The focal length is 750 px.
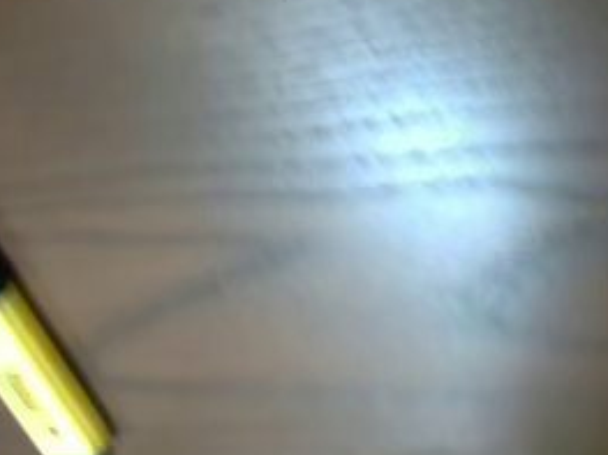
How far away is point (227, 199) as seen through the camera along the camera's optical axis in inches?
8.14

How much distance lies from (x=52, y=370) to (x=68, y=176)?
7.8 cm

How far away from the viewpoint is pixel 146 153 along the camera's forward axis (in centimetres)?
20.3

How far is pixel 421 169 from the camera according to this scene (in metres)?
0.19

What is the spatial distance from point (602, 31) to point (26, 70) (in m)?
0.14

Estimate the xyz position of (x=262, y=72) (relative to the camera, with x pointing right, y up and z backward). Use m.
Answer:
(-0.010, 0.037, -0.179)

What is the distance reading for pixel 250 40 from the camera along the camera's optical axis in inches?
6.85

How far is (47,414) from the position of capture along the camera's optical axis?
0.27 m

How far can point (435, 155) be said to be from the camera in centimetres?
18.3

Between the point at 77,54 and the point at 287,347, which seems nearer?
the point at 77,54

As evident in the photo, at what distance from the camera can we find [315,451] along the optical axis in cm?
27.2

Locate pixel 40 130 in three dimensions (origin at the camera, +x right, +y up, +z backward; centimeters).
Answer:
(-7.1, 2.7, -20.5)

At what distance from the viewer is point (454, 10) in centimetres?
15.8

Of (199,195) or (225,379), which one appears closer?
(199,195)

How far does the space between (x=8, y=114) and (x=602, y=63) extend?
152 mm

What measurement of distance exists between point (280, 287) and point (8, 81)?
0.308 feet

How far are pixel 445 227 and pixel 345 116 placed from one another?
4.1 cm

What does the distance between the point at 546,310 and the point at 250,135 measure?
94mm

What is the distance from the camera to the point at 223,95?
18.6 cm

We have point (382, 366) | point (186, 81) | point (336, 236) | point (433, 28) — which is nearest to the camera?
point (433, 28)

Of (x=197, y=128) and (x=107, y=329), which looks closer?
(x=197, y=128)

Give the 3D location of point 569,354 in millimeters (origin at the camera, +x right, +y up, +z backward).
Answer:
(77, -36, -216)

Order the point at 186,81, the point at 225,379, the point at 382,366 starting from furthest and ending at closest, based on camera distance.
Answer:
the point at 225,379, the point at 382,366, the point at 186,81
